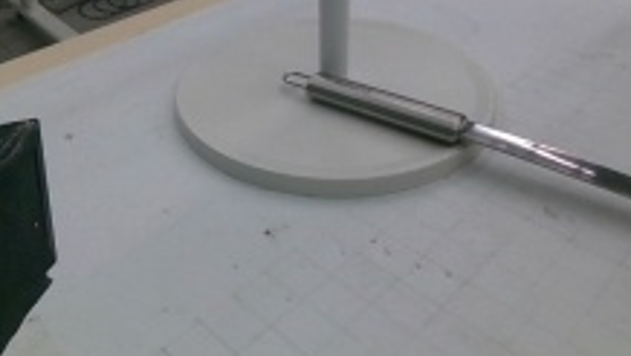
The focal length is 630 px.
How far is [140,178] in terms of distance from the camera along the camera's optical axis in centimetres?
35.5

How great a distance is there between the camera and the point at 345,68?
0.408 metres

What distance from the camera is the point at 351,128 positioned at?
0.373 m

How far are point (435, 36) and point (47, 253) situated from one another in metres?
0.418

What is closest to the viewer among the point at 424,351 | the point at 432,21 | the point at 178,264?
the point at 424,351

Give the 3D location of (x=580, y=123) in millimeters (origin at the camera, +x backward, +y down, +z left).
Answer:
(-401, -35, -166)

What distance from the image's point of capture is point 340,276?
0.981 ft

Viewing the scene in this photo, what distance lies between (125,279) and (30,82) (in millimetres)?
217

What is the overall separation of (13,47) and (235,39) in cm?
162.2

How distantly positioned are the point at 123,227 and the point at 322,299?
0.112m

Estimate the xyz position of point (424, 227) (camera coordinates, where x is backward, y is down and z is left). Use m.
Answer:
(-0.326, 0.024, -0.055)

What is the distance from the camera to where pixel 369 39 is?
0.465 meters

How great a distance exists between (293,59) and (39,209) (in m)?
0.371

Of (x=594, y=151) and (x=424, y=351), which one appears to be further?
(x=594, y=151)

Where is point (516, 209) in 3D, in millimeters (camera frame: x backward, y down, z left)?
(-335, 16, -104)

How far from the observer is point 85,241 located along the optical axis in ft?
1.035

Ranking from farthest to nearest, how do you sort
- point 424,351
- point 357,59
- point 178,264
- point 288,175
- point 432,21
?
1. point 432,21
2. point 357,59
3. point 288,175
4. point 178,264
5. point 424,351

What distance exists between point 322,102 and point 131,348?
0.635 feet

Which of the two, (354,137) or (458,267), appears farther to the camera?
(354,137)

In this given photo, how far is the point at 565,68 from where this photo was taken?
45.7 cm

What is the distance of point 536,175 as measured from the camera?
359mm

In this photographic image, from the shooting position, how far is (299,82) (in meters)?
0.410

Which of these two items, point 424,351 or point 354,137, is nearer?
point 424,351
